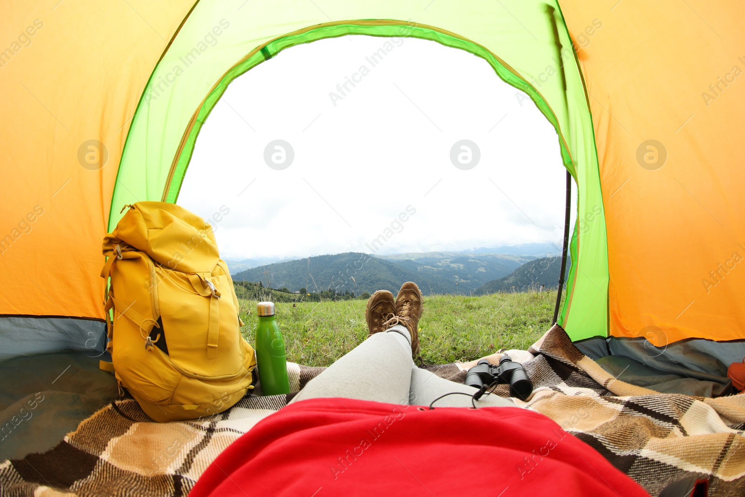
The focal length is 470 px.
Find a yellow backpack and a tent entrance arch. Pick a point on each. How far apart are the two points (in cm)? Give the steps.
Yellow backpack: at (173, 315), depth ≈ 105.6 cm
Tent entrance arch: at (556, 112), depth ≈ 148.5 cm
Offset across the image ≈ 116.8 cm
Depth offset = 148.5 - 105.6 = 42.9 cm
Straight-line distance = √(offset across the image² + depth offset²) = √(116.8² + 42.9²) = 124.4 cm
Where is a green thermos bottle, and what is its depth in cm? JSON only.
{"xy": [270, 352], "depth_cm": 122.4}
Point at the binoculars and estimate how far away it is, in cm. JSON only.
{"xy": [498, 376], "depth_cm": 128.2}
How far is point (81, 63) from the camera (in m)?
1.240
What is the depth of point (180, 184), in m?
1.565
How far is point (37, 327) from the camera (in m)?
1.245
